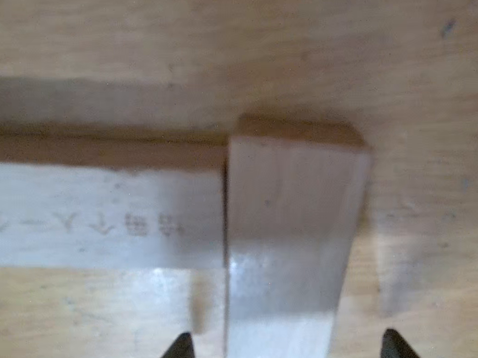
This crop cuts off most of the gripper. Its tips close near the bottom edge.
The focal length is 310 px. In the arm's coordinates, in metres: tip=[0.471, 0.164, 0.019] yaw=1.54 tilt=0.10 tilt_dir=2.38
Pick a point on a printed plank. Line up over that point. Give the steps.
Printed plank: pixel (35, 211)
Where the gripper would land: (280, 349)
Gap right in the image ≈ -0.053 m
Gap up in the image ≈ 0.051 m
Image right, in the arm's axes = (cos(yaw), sin(yaw)) = (cos(1.54), sin(1.54)) = (0.031, 1.000)
Image up, in the arm's axes = (-sin(yaw), cos(yaw)) = (-1.000, 0.031)
Move = gap right × image right + gap up × image up = -0.053 × (0.031, 1.000) + 0.051 × (-1.000, 0.031) = (-0.053, -0.051) m
Goal = tip + move = (0.471, 0.164) + (-0.053, -0.051) = (0.418, 0.113) m
Distance to move = √((-0.053)² + (-0.051)²) = 0.074 m
Lined up before the move (within 0.02 m)? 0.074 ≥ 0.02, so no
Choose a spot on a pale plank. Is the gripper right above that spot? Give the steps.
Pale plank: pixel (287, 262)
Where the gripper would land: (280, 349)
Gap right in the image ≈ 0.001 m
Gap up in the image ≈ 0.039 m
Image right, in the arm's axes = (cos(yaw), sin(yaw)) = (cos(1.54), sin(1.54)) = (0.031, 1.000)
Image up, in the arm's axes = (-sin(yaw), cos(yaw)) = (-1.000, 0.031)
Move = gap right × image right + gap up × image up = 0.001 × (0.031, 1.000) + 0.039 × (-1.000, 0.031) = (-0.039, 0.002) m
Goal = tip + move = (0.471, 0.164) + (-0.039, 0.002) = (0.432, 0.166) m
Distance to move = √((-0.039)² + 0.002²) = 0.039 m
Lined up (within 0.02 m)? 0.039 ≥ 0.02, so no
